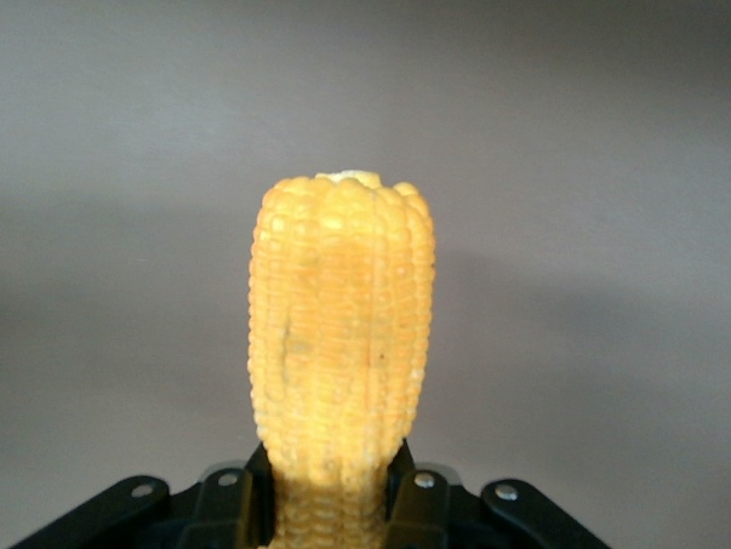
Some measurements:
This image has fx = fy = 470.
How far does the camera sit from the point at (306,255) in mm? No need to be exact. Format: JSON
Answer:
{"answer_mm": 114}
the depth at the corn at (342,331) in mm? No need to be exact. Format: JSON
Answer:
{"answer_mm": 117}
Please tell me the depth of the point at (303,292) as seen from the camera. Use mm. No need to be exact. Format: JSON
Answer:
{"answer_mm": 116}
